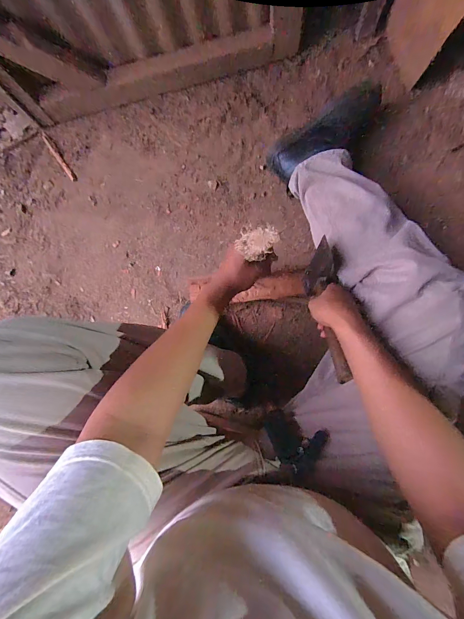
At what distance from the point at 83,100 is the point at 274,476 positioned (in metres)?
1.034

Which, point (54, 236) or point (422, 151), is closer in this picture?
point (422, 151)

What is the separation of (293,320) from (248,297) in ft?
0.463

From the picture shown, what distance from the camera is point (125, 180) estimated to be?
2.683ft

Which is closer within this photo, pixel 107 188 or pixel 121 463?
pixel 121 463

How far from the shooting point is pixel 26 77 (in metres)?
0.753

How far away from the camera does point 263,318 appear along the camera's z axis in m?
0.733

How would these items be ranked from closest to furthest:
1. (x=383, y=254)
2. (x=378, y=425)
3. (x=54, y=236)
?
(x=378, y=425), (x=383, y=254), (x=54, y=236)

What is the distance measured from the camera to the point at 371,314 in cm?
47.5

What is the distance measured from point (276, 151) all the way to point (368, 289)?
0.478 meters

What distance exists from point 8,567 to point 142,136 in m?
0.932

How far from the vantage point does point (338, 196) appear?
0.620 metres

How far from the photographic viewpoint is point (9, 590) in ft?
0.509

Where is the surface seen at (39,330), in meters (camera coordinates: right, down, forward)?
(-0.225, 0.025, 0.340)

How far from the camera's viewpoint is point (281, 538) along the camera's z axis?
0.824ft

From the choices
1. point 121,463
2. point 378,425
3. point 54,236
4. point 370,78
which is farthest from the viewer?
point 54,236

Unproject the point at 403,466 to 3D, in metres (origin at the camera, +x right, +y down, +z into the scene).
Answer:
(0.201, 0.184, 0.342)

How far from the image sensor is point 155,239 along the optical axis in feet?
2.600

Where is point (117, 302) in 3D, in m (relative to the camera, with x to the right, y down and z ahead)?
(-0.312, -0.019, 0.792)

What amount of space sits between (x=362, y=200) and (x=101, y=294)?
2.237 feet

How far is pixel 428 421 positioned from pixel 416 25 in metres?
0.861

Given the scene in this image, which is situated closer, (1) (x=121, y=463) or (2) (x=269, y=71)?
(1) (x=121, y=463)

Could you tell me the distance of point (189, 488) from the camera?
359 millimetres
